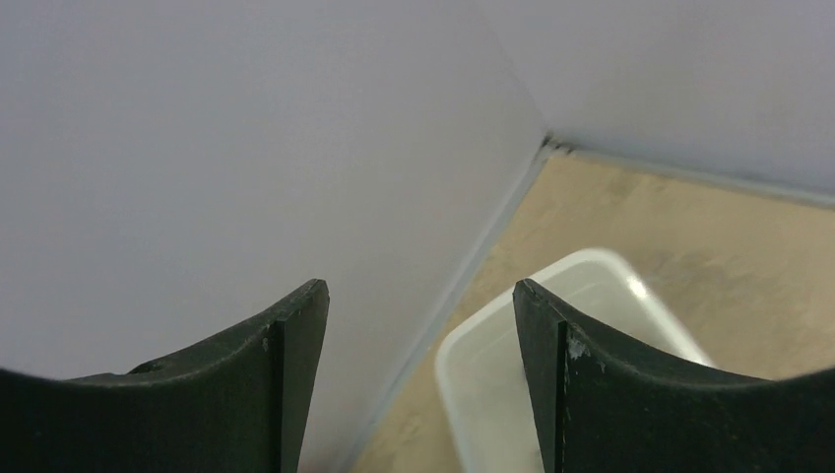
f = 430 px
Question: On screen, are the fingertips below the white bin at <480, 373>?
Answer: No.

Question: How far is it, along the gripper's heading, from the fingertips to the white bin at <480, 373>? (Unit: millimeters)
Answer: 115 mm.

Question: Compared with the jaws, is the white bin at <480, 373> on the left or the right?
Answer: Right.

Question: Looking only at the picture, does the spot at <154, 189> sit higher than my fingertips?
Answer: Yes.

